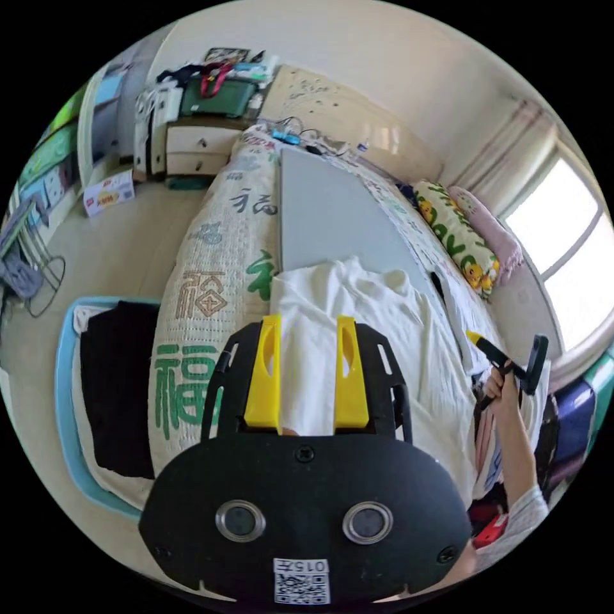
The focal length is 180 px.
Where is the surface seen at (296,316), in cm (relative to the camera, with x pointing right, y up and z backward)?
(-1.5, -0.4, -23.2)

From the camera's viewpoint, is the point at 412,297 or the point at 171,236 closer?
the point at 412,297

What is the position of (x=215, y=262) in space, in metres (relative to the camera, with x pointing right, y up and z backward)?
(-0.144, 0.079, -0.251)

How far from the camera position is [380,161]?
1298 mm

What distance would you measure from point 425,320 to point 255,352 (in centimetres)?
38.9

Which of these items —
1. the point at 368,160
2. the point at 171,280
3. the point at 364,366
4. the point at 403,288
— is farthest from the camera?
the point at 368,160

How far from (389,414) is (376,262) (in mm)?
393

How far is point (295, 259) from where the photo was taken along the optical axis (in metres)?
0.291

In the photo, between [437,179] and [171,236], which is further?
[437,179]

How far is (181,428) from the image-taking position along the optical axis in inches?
5.30

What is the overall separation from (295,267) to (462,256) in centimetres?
122.6

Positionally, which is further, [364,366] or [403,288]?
[403,288]

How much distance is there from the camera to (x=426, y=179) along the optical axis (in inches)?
56.94

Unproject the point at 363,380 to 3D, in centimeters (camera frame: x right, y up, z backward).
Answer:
(2.5, -3.0, -7.6)

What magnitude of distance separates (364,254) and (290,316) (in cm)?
26.7

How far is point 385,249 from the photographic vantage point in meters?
0.462

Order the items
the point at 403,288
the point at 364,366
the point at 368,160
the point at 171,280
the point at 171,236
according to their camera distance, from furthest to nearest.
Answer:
the point at 368,160 > the point at 171,236 > the point at 403,288 > the point at 171,280 > the point at 364,366

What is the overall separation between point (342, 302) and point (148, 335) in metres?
0.405

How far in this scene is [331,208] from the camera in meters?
0.455

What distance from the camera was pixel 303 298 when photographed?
24.7cm

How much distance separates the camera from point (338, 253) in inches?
13.71

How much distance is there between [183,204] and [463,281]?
70.44 inches

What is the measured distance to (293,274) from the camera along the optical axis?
26.7cm
